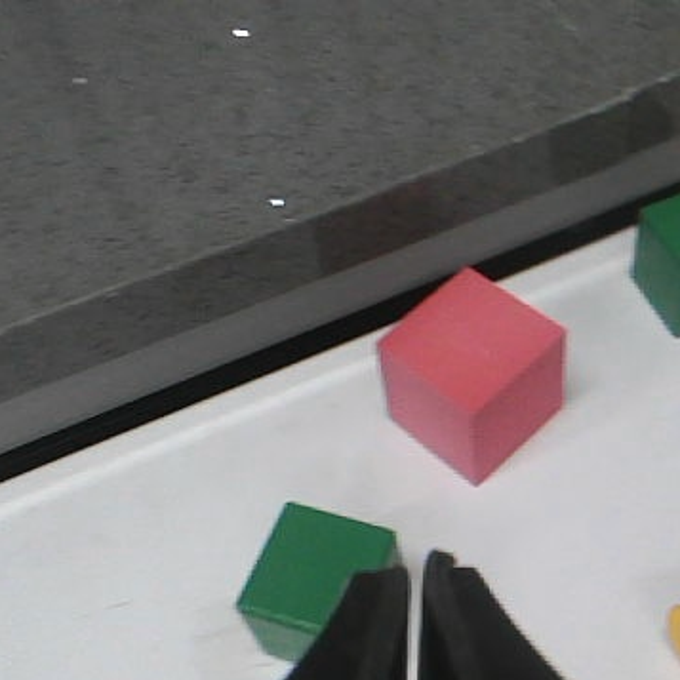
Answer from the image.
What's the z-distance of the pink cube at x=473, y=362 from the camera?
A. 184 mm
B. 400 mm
B
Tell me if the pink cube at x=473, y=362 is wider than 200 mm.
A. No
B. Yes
A
